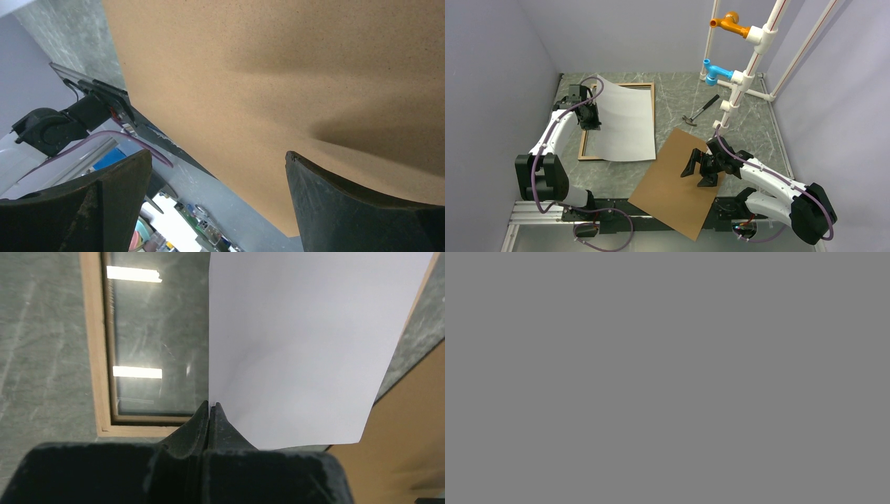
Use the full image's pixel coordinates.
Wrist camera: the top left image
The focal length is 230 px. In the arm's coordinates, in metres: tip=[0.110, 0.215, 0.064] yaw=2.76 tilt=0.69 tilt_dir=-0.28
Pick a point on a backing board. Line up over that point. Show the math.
Backing board: at (272, 78)
Where the gripper would land: (260, 108)
Offset right in the picture ≈ 0.005 m
Offset up in the picture ≈ 0.031 m
Picture right, in the arm's axes = (cos(yaw), sin(yaw)) = (cos(2.76), sin(2.76)) = (-0.928, 0.372)
Picture up, in the arm's axes = (-sin(yaw), cos(yaw)) = (-0.372, -0.928)
Move = offset right × picture right + offset up × picture up = 0.005 × (-0.928, 0.372) + 0.031 × (-0.372, -0.928) = (-0.016, -0.027) m
Goal = tip + move = (0.110, 0.215) + (-0.016, -0.027) = (0.094, 0.188) m
Length of the move = √((-0.016)² + (-0.027)²) = 0.031 m
Lined up before the move (within 0.02 m)? 0.031 ≥ 0.02, so no
